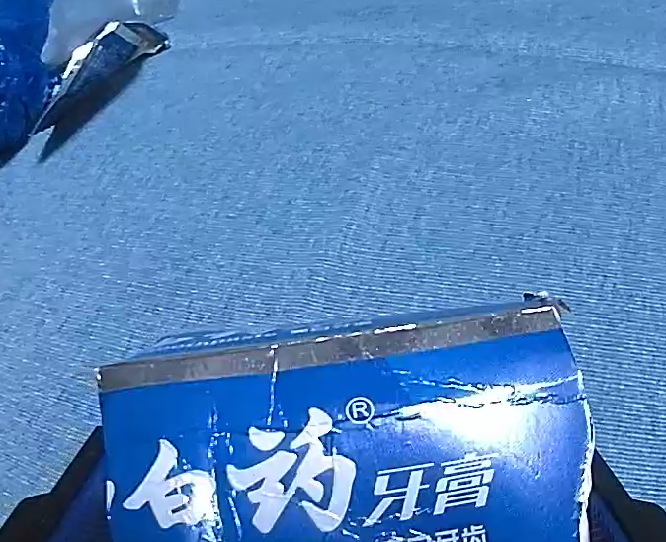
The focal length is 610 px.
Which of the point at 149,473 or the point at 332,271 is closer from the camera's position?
the point at 149,473

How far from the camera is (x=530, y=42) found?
22.7 cm

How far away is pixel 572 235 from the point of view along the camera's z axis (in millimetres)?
167

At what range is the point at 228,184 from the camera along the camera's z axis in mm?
211

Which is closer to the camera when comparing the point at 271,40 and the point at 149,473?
the point at 149,473

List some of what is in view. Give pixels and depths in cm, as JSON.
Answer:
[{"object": "blue toothpaste box", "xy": [345, 482], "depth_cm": 8.3}]

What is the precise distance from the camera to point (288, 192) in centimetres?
20.2

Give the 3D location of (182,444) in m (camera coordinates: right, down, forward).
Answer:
(-0.022, 0.026, 0.086)

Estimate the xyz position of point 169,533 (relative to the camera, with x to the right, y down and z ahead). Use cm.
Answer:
(-2.4, 3.9, 8.1)

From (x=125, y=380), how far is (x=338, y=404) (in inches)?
1.34

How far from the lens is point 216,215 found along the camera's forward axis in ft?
0.665

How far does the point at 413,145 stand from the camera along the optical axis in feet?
0.666

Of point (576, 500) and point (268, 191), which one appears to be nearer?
point (576, 500)

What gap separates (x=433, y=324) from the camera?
0.094 m

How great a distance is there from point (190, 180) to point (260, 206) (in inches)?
1.35

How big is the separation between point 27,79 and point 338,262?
7.60 inches

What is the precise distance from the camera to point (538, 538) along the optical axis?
0.080 metres
